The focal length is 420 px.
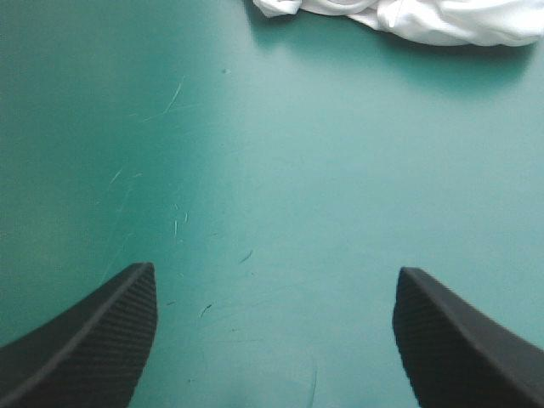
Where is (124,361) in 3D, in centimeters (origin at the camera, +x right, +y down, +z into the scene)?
(-3.5, 4.2, 10.0)

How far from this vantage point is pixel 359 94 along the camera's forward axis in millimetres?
291

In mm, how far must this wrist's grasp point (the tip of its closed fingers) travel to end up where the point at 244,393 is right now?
89

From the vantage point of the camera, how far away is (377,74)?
0.30 m

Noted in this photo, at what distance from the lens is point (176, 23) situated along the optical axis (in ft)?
1.16

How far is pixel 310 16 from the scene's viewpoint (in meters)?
0.35

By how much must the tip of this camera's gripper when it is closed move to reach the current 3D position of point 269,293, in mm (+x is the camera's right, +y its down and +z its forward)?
(-2, 23, 91)

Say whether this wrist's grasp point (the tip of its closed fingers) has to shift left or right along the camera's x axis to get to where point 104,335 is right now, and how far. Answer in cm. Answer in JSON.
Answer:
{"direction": "left", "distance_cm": 3.6}

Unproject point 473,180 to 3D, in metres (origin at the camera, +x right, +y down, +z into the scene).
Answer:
(0.116, -0.002, 0.244)

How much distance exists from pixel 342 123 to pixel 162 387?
184 millimetres

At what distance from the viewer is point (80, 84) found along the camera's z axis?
12.57 inches

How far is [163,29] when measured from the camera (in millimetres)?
350

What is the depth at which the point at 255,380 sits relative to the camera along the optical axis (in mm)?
190

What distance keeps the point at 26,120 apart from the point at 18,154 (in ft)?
0.10

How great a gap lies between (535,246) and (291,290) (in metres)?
0.13

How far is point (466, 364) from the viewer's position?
0.08 m

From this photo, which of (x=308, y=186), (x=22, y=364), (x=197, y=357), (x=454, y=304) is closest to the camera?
(x=22, y=364)

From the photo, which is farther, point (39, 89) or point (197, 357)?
point (39, 89)

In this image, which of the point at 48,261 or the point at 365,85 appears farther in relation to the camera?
the point at 365,85

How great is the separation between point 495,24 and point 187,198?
0.758ft

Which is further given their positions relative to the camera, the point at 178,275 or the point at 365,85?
the point at 365,85

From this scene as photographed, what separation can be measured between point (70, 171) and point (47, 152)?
0.03 meters

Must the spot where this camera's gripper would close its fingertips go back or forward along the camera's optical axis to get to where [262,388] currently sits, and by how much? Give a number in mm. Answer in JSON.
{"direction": "forward", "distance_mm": 65}

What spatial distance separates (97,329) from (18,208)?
8.17 inches

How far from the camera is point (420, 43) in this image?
0.32 m

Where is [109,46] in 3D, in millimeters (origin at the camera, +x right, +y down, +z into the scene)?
(-131, -112, 343)

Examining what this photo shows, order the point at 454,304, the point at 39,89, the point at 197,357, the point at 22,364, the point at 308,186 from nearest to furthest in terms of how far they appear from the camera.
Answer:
1. the point at 22,364
2. the point at 454,304
3. the point at 197,357
4. the point at 308,186
5. the point at 39,89
